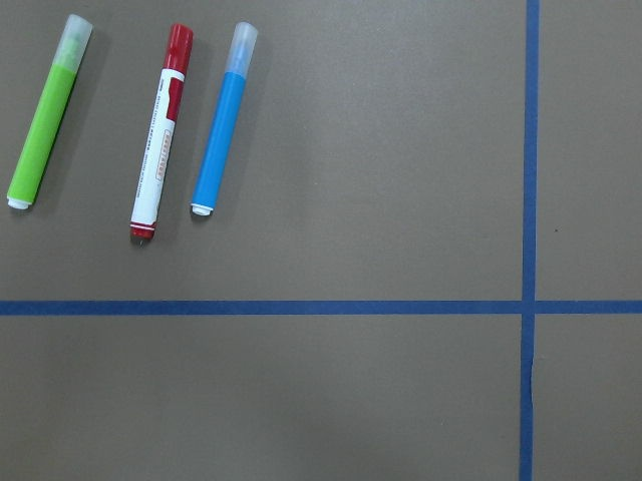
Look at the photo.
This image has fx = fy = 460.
(1) the surface at [317, 225] further than 20 cm from cam
Solution: Yep
(2) I need to know if the surface at [214, 293] is closer than 55 cm to the camera.
Solution: Yep
(3) camera to the surface at [51, 168] distance pls
Solution: About 31 cm.
(4) Could you estimate how far the surface at [422, 203] is from the camera?
Solution: It's 34 cm away.
(5) The surface at [422, 203] and the surface at [490, 96]: distance?
Solution: About 9 cm, straight-line.
